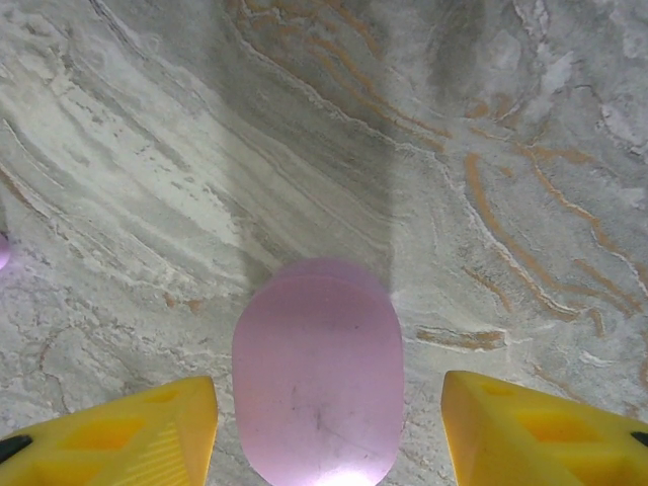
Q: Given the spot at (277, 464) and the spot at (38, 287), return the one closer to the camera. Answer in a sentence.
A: The spot at (277, 464) sits closer.
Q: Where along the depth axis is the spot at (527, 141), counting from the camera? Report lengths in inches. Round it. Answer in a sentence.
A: It's roughly 4 inches from the lens.
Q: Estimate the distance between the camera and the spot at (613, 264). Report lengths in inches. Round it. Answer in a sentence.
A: It's roughly 4 inches from the lens.
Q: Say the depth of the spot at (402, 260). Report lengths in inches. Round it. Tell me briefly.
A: 4 inches or so.
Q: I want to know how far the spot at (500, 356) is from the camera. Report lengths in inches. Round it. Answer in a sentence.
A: It's about 4 inches away.
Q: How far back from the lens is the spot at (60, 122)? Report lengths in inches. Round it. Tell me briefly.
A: Depth: 4 inches.
